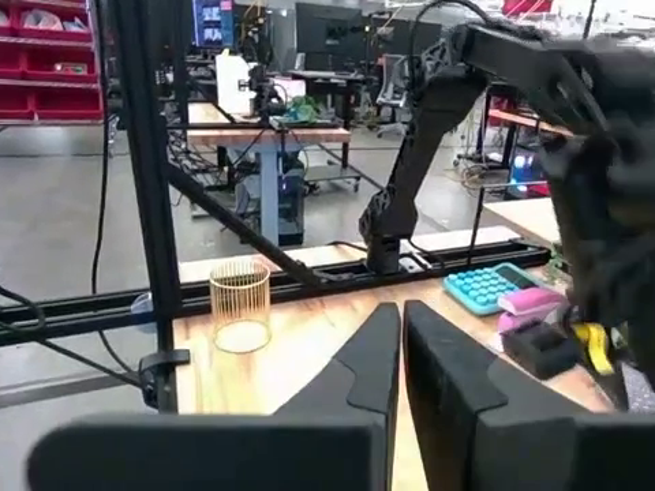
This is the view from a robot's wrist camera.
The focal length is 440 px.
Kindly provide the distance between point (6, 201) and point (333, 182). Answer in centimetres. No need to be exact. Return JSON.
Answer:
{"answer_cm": 253}
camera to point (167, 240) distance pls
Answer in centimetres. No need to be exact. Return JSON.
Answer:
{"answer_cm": 62}
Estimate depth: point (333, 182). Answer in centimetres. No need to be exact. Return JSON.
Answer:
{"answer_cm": 398}
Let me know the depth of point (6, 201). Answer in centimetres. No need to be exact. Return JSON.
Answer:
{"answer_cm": 350}
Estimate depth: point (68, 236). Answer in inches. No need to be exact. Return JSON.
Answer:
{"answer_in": 116}
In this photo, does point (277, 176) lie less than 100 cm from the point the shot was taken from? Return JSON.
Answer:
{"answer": false}
